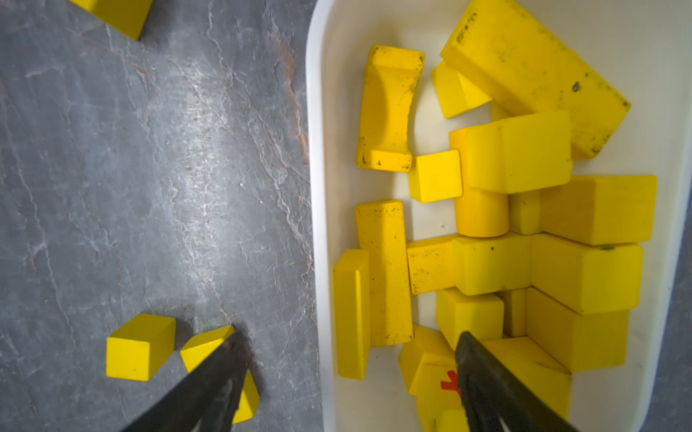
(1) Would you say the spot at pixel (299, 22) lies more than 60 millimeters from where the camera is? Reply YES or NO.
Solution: YES
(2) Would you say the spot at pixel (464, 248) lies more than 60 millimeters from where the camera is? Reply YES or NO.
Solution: YES
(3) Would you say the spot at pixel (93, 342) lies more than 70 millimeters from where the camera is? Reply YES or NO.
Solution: YES
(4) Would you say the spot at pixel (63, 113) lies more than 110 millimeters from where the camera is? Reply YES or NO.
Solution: YES
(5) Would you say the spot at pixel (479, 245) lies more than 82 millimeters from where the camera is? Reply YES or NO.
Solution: YES
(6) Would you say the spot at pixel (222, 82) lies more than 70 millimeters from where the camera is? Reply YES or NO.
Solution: YES
